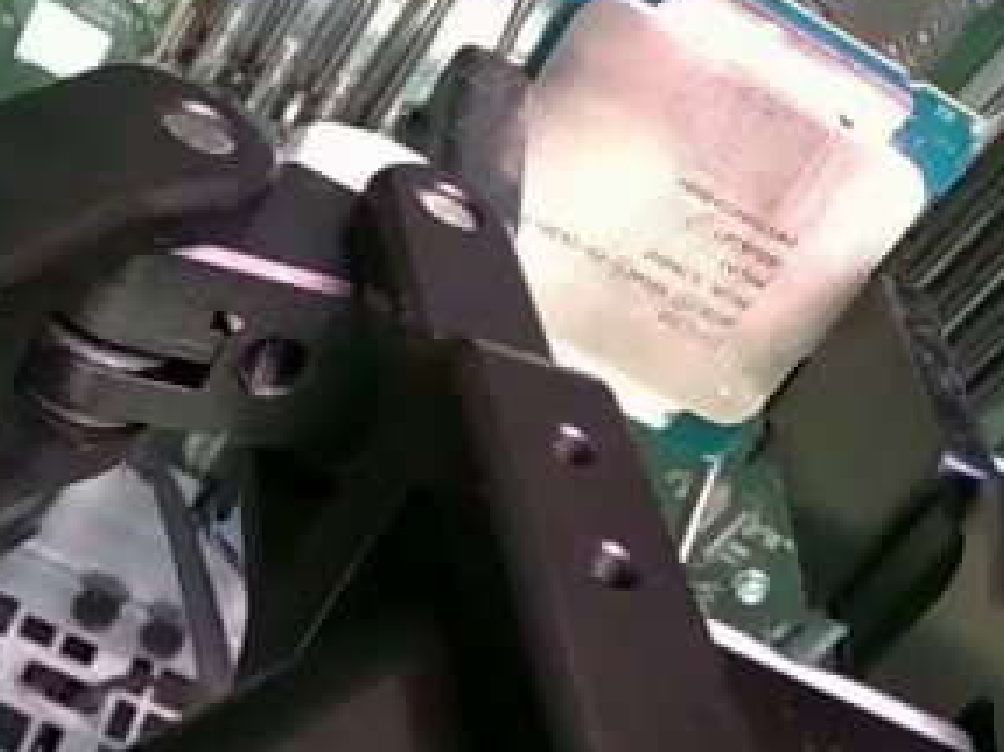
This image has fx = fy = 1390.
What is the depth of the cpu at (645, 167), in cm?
15.1
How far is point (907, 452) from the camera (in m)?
0.132
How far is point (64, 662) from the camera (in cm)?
31.3
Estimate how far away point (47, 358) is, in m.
0.098
